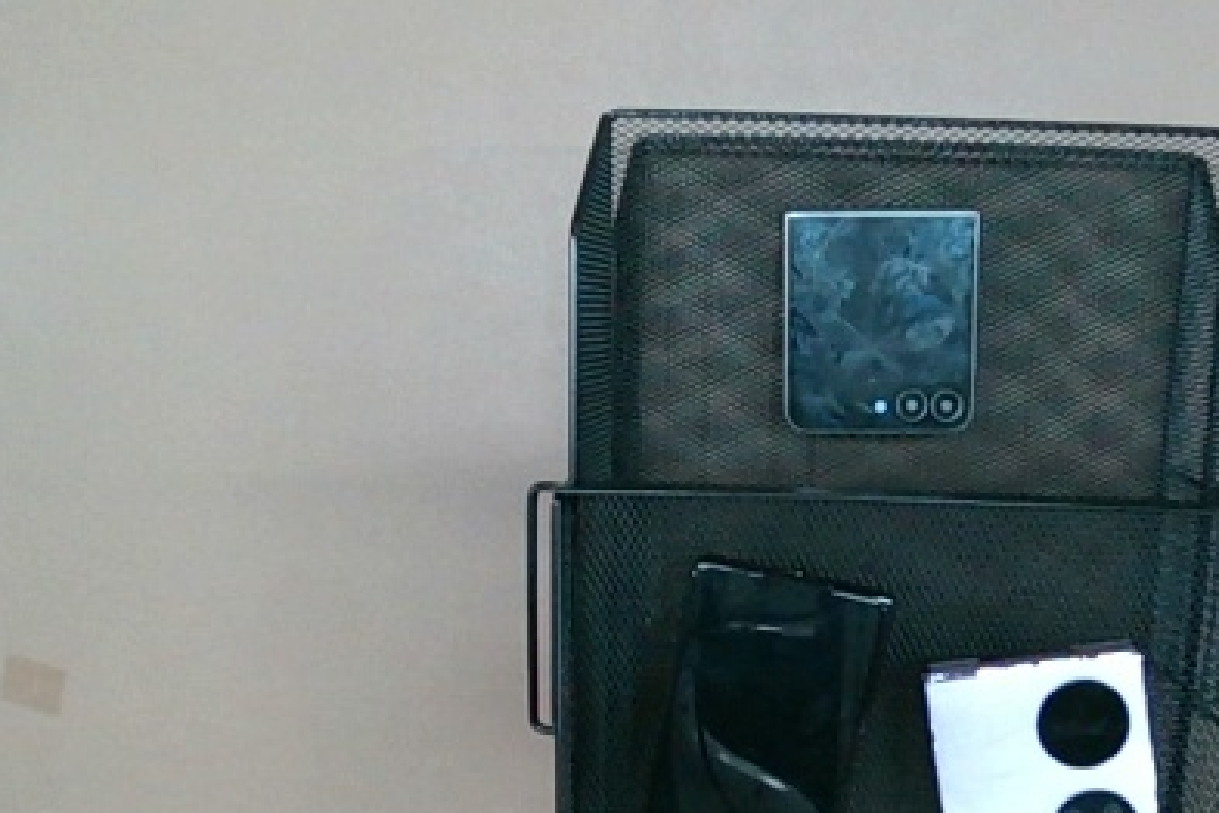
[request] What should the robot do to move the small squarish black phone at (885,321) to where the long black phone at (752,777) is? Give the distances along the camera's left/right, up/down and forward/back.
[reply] Left 5.5 centimetres; down 17.3 centimetres; back 6.1 centimetres
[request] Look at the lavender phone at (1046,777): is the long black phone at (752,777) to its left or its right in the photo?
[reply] Left
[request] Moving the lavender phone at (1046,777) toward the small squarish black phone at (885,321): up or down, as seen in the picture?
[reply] Up
